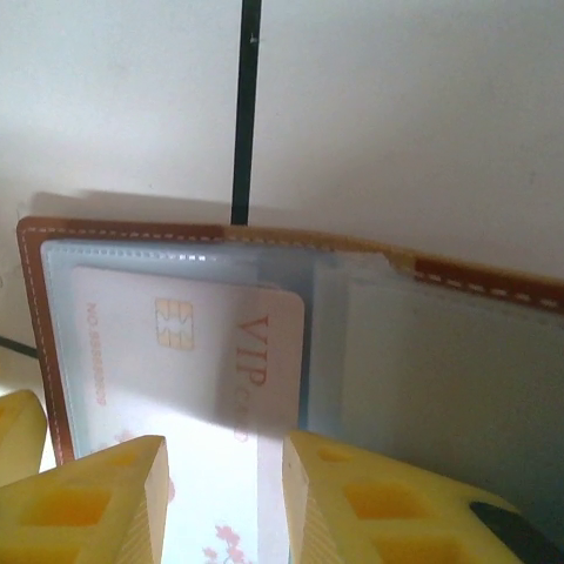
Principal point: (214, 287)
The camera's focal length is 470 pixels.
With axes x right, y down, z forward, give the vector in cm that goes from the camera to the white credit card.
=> (-0.5, 1.6, 10.3)
